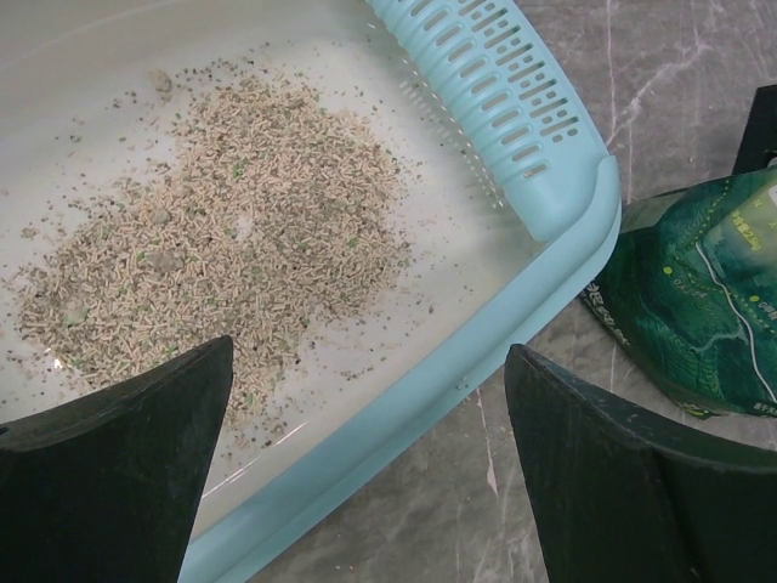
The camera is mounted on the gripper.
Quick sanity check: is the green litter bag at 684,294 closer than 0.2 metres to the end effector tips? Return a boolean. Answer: False
